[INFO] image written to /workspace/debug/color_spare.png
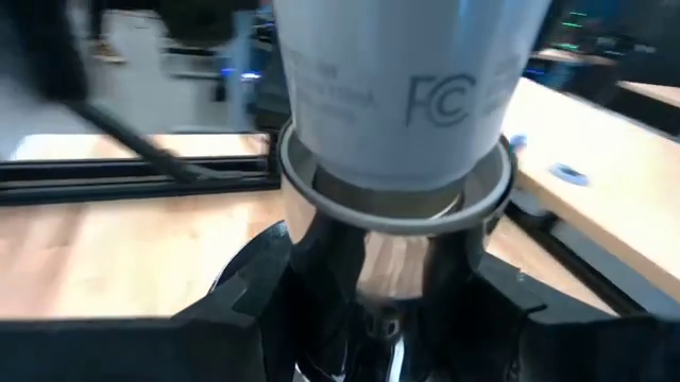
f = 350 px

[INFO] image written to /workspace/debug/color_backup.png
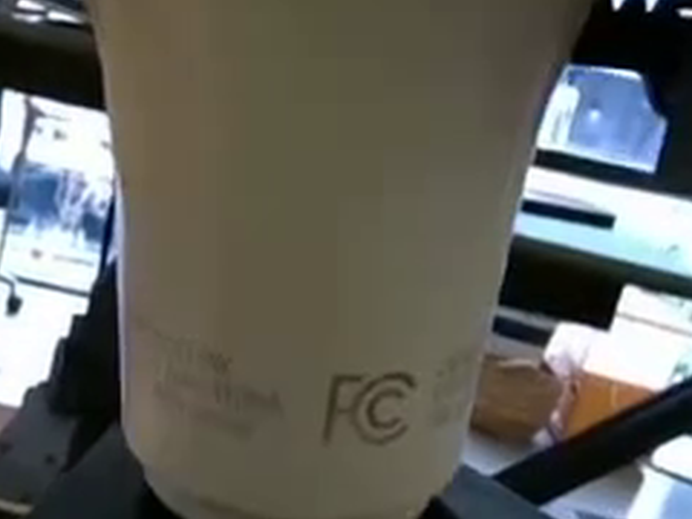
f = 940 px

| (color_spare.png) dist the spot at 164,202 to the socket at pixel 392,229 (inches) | 18.4 |
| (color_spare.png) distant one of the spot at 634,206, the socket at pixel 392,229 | spot at 634,206 |
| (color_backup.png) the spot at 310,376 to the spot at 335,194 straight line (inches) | 0.5 |
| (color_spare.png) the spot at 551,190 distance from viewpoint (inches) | 21.6 |
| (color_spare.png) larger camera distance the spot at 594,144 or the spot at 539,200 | spot at 594,144 |
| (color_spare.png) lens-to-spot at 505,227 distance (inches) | 22.1 |
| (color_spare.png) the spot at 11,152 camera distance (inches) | 18.1 |
